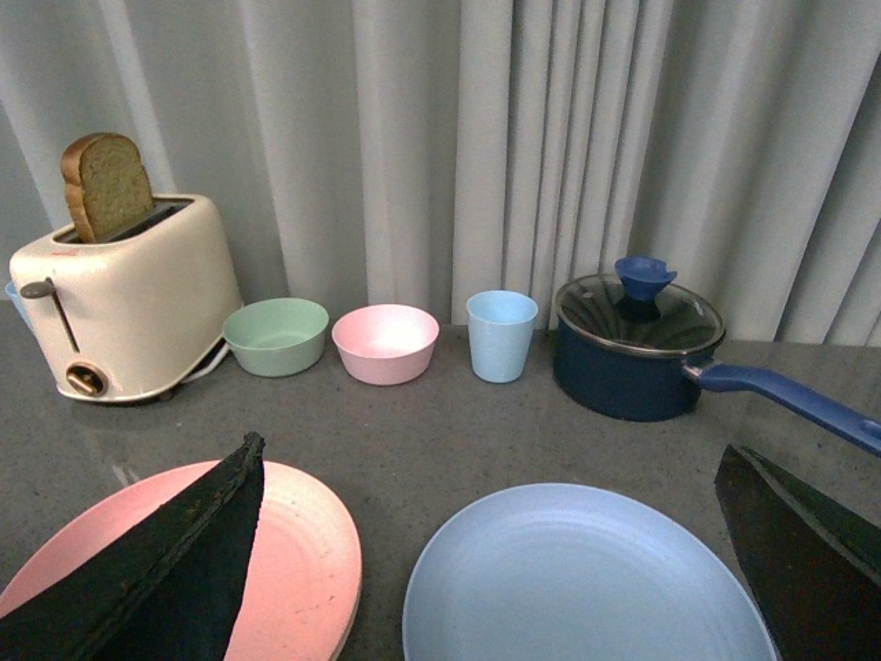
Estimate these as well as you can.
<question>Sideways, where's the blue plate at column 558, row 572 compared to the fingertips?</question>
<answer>About 3in right.</answer>
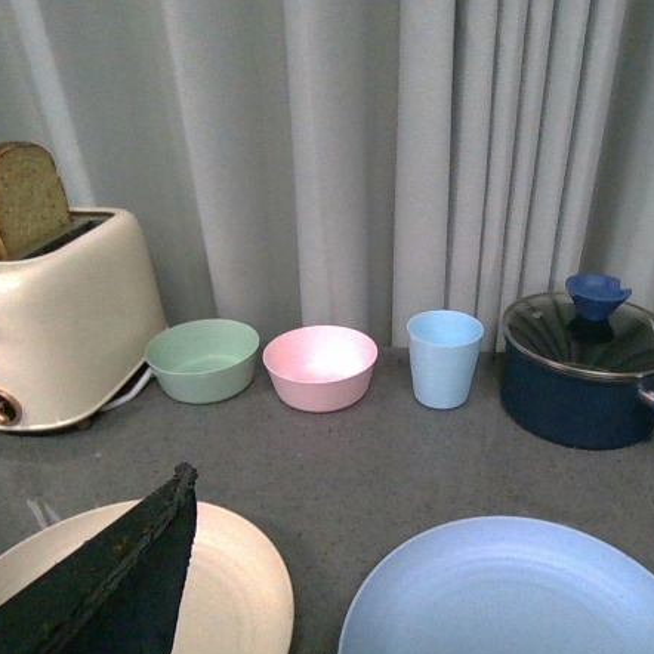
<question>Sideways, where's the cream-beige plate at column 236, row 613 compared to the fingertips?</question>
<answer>About 4in left.</answer>
